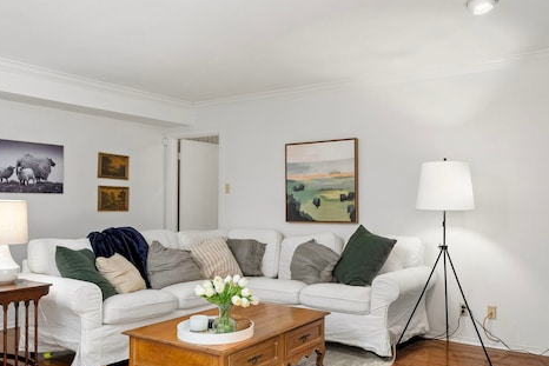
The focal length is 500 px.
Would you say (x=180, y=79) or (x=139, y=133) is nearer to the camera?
(x=180, y=79)

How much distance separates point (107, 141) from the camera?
228 inches

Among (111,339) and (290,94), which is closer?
(111,339)

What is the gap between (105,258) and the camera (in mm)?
4152

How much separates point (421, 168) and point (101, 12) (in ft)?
9.11

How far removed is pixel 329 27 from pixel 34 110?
3210 millimetres

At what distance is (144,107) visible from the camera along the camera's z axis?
5692mm

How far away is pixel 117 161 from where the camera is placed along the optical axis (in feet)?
19.3

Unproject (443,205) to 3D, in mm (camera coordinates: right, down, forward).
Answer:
(1308, 173, 3844)

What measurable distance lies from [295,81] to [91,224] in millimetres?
2711

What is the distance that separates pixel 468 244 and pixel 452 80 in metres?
1.47

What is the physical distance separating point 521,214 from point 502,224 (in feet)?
0.55

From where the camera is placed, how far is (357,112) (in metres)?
5.05

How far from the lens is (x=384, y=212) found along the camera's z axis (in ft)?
15.9

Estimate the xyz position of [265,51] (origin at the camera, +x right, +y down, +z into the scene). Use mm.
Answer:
(-69, -1062, 4107)

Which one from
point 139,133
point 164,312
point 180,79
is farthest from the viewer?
point 139,133

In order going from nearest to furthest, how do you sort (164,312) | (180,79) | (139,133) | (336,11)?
(336,11)
(164,312)
(180,79)
(139,133)

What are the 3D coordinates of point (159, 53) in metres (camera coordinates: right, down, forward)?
(-0.93, -1.05, 4.18)

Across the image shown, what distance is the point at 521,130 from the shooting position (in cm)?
414

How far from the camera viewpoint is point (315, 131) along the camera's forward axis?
533 cm

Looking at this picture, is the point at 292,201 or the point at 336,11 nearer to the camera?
the point at 336,11

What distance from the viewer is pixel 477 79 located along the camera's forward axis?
172 inches

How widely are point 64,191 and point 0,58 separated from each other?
1.51 meters
